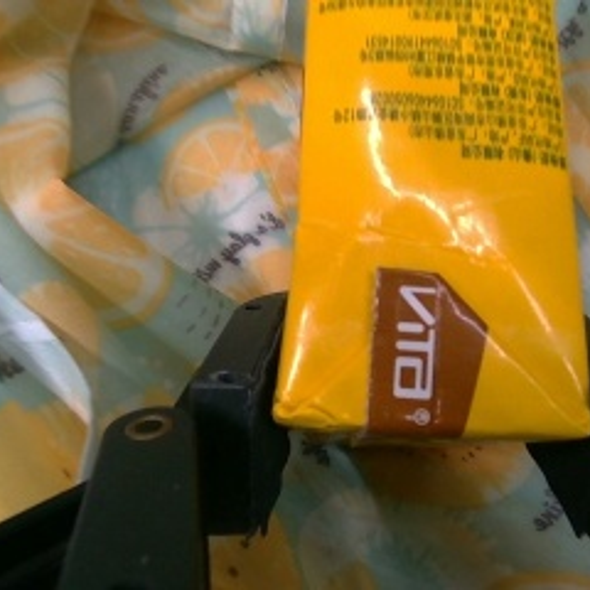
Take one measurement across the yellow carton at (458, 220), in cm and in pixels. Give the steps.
Actual size ~ 3.4 cm
Edge pixels: (301, 220), (571, 220)
Size in the image = 571 - 301 = 270 px
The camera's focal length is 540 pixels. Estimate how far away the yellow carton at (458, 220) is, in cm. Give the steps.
Distance = focal length * actual size / size in the image = 540 * 3.4 / 270 = 6.8 cm
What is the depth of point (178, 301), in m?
0.104
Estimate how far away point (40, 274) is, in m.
0.091
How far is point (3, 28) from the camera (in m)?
0.108
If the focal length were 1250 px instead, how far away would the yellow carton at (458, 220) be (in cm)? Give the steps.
Distance = focal length * actual size / size in the image = 1250 * 3.4 / 270 = 15.7 cm
